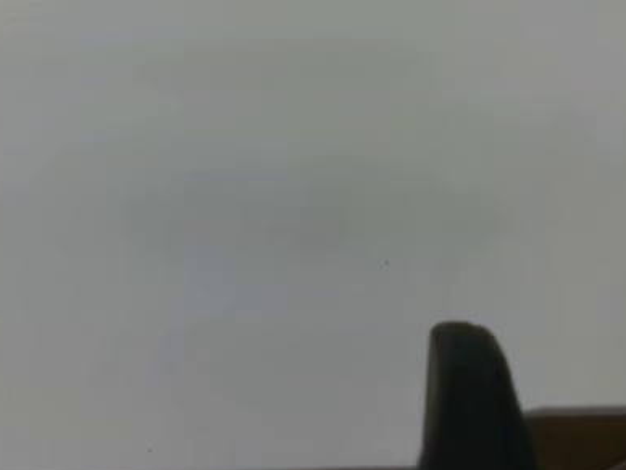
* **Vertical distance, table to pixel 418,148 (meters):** 0.000
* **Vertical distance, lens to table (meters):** 0.466
